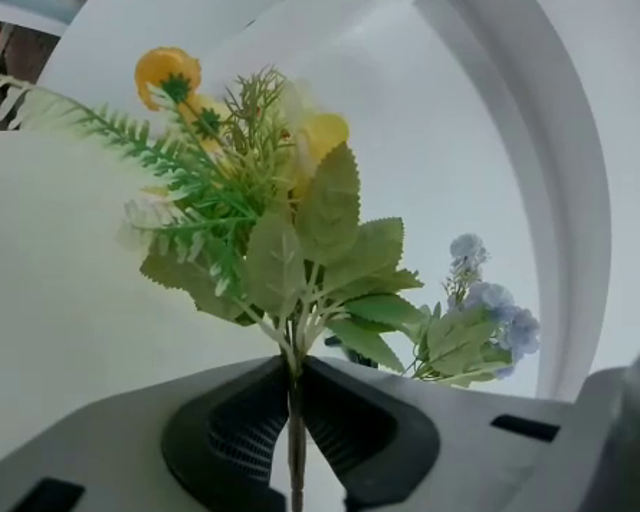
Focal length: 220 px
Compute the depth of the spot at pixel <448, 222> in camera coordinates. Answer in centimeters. 46.1 centimeters.
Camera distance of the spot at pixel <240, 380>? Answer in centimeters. 7.5 centimeters.
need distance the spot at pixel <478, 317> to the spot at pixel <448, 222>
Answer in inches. 13.0 inches.
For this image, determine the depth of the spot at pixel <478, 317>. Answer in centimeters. 19.1 centimeters.
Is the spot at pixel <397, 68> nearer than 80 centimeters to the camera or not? Yes.
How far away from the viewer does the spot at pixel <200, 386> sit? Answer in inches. 2.6 inches.
